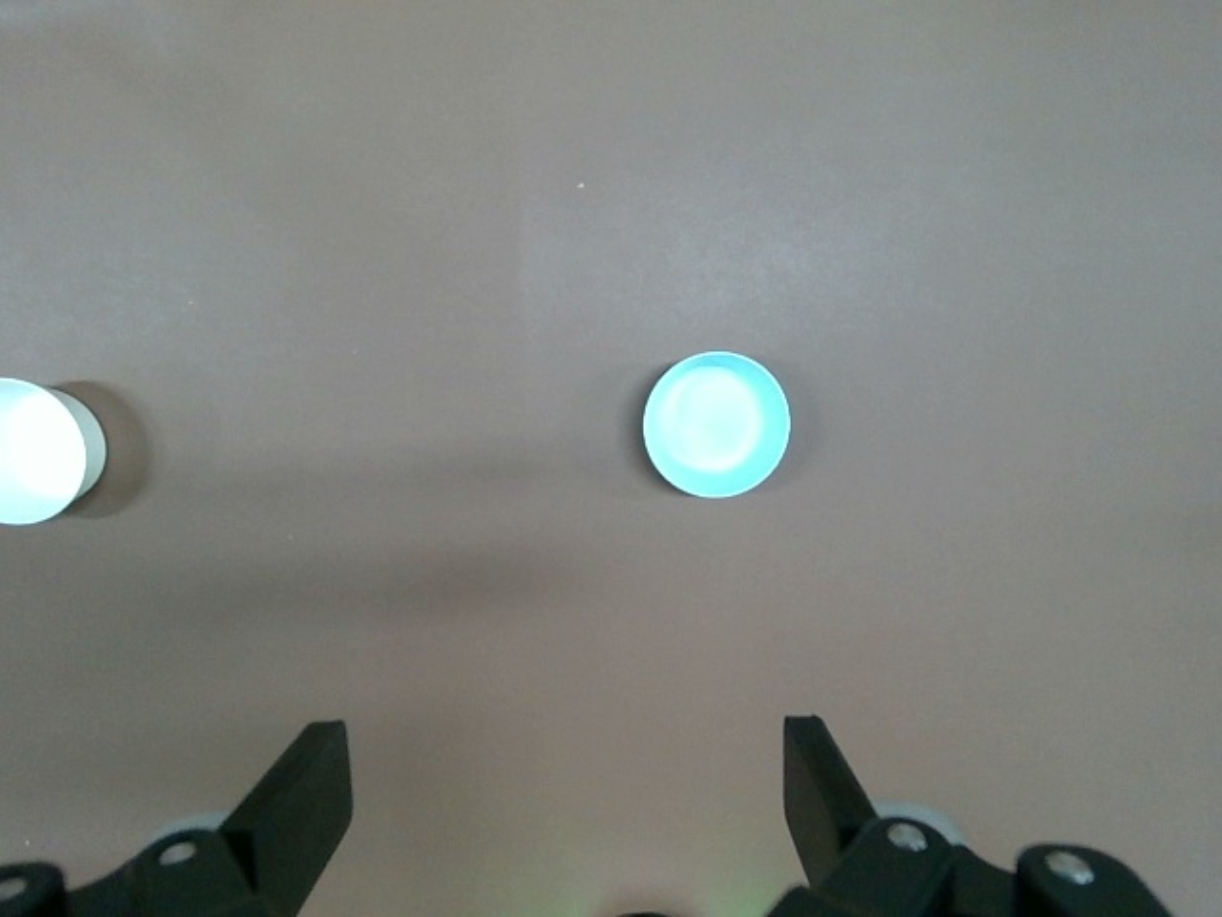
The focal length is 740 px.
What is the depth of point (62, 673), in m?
0.685
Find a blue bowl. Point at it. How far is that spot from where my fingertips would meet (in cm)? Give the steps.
Where the fingertips would meet: at (567, 730), depth ≈ 16.4 cm
Blue bowl: at (718, 409), depth ≈ 62.6 cm
Ahead = object depth - fingertip depth = 62.6 - 16.4 = 46.2 cm
Right of the fingertips ≈ 9.8 cm
Down from the fingertips ≈ -10.3 cm
Distance = √(ahead² + right² + down²) = √(46.2² + 9.8² + (-10.3)²) = 48.3 cm
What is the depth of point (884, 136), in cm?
60.7
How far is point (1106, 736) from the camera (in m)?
0.696
